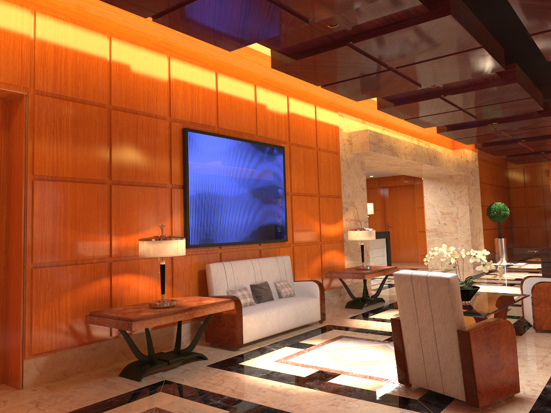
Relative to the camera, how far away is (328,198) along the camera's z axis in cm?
834

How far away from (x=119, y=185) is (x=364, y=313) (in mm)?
4212

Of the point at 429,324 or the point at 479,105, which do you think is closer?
the point at 429,324

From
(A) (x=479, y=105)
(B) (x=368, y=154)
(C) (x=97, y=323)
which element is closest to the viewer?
(C) (x=97, y=323)

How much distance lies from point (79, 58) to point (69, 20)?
0.38m

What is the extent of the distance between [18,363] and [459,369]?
3679mm

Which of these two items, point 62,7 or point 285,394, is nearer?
point 285,394

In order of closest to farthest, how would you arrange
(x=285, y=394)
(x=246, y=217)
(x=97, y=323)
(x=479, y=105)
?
1. (x=285, y=394)
2. (x=97, y=323)
3. (x=246, y=217)
4. (x=479, y=105)

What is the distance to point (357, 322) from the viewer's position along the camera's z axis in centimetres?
657

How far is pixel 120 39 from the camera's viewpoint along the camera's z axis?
17.1 ft

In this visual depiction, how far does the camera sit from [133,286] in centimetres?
508

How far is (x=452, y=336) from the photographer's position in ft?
11.3

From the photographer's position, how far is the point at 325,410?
3.48m

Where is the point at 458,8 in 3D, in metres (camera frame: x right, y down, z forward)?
(1.81, -1.77, 4.71)

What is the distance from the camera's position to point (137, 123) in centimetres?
529

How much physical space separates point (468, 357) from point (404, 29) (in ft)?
10.3

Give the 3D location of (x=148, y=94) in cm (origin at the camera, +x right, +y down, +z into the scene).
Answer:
(-145, -106, 544)

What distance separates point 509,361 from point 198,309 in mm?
2712

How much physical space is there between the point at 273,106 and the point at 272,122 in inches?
10.7

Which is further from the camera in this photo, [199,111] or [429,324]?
[199,111]

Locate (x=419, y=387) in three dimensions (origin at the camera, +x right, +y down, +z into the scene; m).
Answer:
(1.18, 1.63, 3.89)

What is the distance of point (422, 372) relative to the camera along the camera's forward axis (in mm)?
3706

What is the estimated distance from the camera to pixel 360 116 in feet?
31.5
